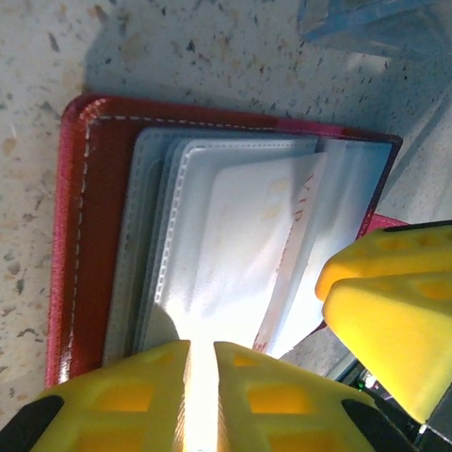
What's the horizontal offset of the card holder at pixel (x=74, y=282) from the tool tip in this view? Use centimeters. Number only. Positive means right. -2.3
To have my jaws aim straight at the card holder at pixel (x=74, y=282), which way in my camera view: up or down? up
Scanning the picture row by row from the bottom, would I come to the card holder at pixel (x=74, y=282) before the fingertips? no
